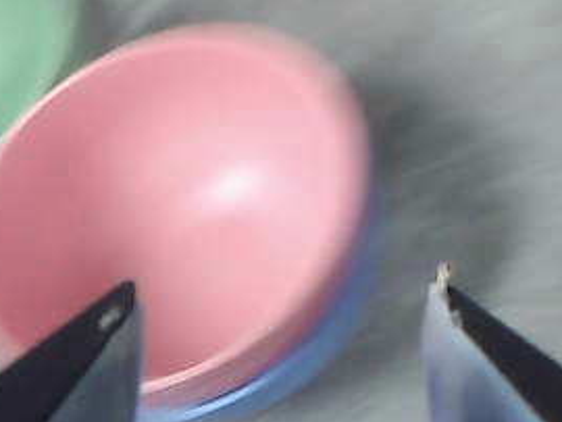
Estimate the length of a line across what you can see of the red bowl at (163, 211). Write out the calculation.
Physical span ≈ 14.9 cm
Edge pixels: (2, 137), (367, 299)
Apparent span = √((367 - 2)² + (299 - 137)²) = 399 px
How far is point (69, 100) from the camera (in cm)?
36.3
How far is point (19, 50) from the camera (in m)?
0.51
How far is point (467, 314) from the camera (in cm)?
11.8
